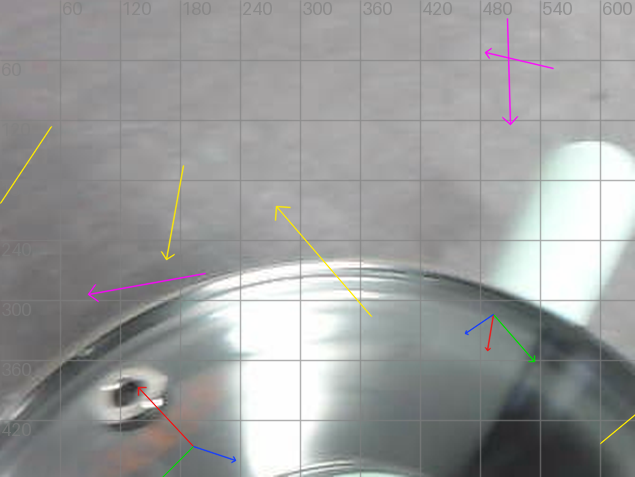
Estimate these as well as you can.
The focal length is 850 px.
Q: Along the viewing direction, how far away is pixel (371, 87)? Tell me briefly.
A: The camera sees pixel (371, 87) at a depth of 42.0 centimeters.
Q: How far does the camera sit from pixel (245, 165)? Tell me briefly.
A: Seen from the camera, pixel (245, 165) lies at a depth of 39.0 centimeters.
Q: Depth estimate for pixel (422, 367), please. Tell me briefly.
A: Seen from the camera, pixel (422, 367) lies at a depth of 17.8 centimeters.
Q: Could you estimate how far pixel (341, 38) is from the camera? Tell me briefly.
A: The depth of pixel (341, 38) is 43.8 centimeters.
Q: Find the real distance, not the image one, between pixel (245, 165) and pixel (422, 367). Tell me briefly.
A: The 3D distance between pixel (245, 165) and pixel (422, 367) comes to 22.7 centimeters.
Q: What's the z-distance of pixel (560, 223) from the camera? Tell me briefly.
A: From the viewpoint of this photo, pixel (560, 223) is 23.3 centimeters away.
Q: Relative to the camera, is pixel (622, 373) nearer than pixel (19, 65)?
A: yes
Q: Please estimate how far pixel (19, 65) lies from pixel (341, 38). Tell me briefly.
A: Taking depth into account, pixel (19, 65) and pixel (341, 38) are 14.9 centimeters apart.
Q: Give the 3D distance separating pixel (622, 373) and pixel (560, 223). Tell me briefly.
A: In the real scene, pixel (622, 373) and pixel (560, 223) are separated by 7.1 centimeters, point to point.
